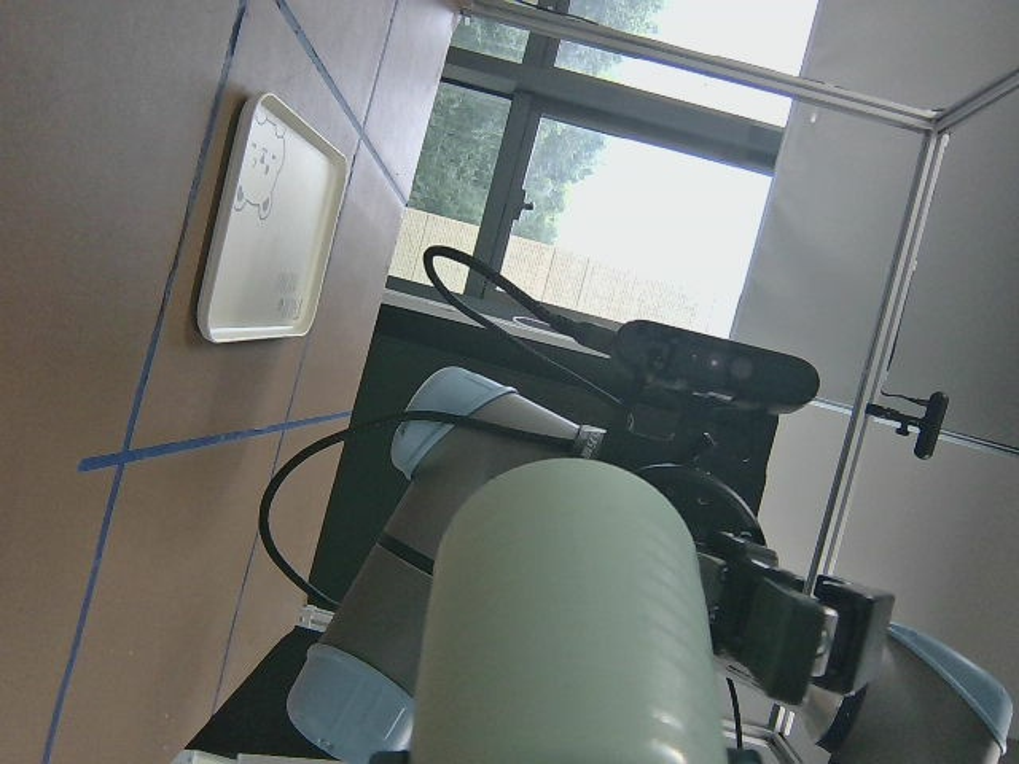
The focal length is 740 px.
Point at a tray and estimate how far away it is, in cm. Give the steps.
Position in the image: (281, 199)
Edges: (249, 340), (299, 118)
Apparent span = sqrt((299 - 249)^2 + (340 - 118)^2) = 228 px
Actual span: about 22.3 cm
Distance = focal length * actual span / apparent span = 740 * 22.3 / 228 = 72.4 cm
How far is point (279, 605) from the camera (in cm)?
119.0
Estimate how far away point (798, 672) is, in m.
0.23
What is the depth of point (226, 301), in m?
0.68
